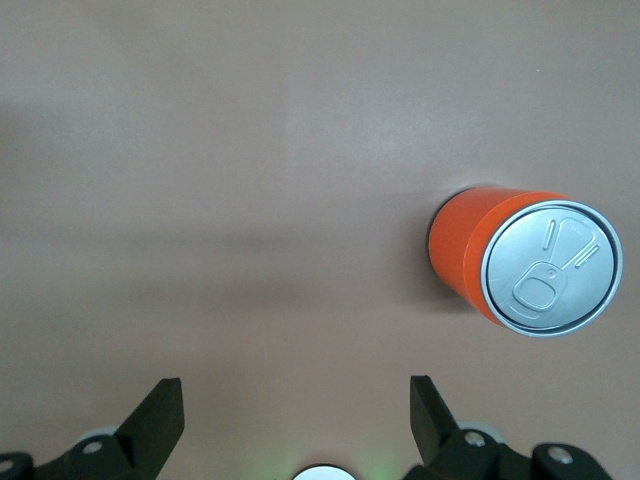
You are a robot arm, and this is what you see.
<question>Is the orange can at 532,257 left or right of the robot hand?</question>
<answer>right</answer>
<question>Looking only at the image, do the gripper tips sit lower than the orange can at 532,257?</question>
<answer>yes</answer>
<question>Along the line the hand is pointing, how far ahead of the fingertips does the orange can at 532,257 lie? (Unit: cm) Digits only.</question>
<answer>27.7</answer>
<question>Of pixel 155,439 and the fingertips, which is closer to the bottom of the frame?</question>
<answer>pixel 155,439</answer>
